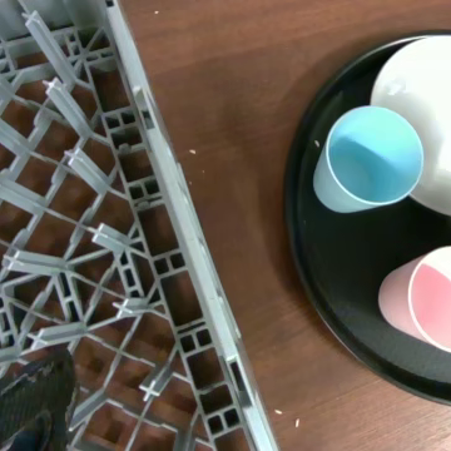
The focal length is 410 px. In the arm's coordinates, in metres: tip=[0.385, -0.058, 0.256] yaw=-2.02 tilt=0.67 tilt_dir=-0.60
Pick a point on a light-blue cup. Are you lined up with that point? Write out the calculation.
Light-blue cup: at (368, 169)
Going straight down, the gripper lands at: (238, 327)
Gap right in the picture ~ 0.109 m
Gap up in the picture ~ 0.137 m
Picture right, in the arm's axes = (cos(yaw), sin(yaw)) = (cos(-2.02), sin(-2.02)) = (-0.434, -0.901)
Picture up, in the arm's axes = (-sin(yaw), cos(yaw)) = (0.901, -0.434)
Move = gap right * picture right + gap up * picture up = 0.109 * (-0.434, -0.901) + 0.137 * (0.901, -0.434) = (0.076, -0.158) m
Target = tip + move = (0.385, -0.058) + (0.076, -0.158) = (0.461, -0.216) m
Length of the move = sqrt(0.076**2 + (-0.158)**2) = 0.175 m
Lined up (within 0.02 m)? 0.175 >= 0.02, so no
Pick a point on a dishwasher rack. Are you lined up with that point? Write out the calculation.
Dishwasher rack: at (20, 261)
Going straight down, the gripper lands at: (238, 327)
Gap right in the picture ~ -0.142 m
Gap up in the picture ~ 0.043 m
Picture right, in the arm's axes = (cos(yaw), sin(yaw)) = (cos(-2.02), sin(-2.02)) = (-0.434, -0.901)
Picture up, in the arm's axes = (-sin(yaw), cos(yaw)) = (0.901, -0.434)
Move = gap right * picture right + gap up * picture up = -0.142 * (-0.434, -0.901) + 0.043 * (0.901, -0.434) = (0.100, 0.109) m
Target = tip + move = (0.385, -0.058) + (0.100, 0.109) = (0.485, 0.051) m
Length of the move = sqrt(0.100**2 + 0.109**2) = 0.148 m
Lined up (within 0.02 m)? 0.148 >= 0.02, so no
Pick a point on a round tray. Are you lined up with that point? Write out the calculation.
Round tray: at (352, 246)
Going straight down, the gripper lands at: (238, 327)
Gap right in the picture ~ 0.103 m
Gap up in the picture ~ 0.074 m
Picture right, in the arm's axes = (cos(yaw), sin(yaw)) = (cos(-2.02), sin(-2.02)) = (-0.434, -0.901)
Picture up, in the arm's axes = (-sin(yaw), cos(yaw)) = (0.901, -0.434)
Move = gap right * picture right + gap up * picture up = 0.103 * (-0.434, -0.901) + 0.074 * (0.901, -0.434) = (0.022, -0.125) m
Target = tip + move = (0.385, -0.058) + (0.022, -0.125) = (0.407, -0.183) m
Length of the move = sqrt(0.022**2 + (-0.125)**2) = 0.127 m
Lined up (within 0.02 m)? 0.127 >= 0.02, so no
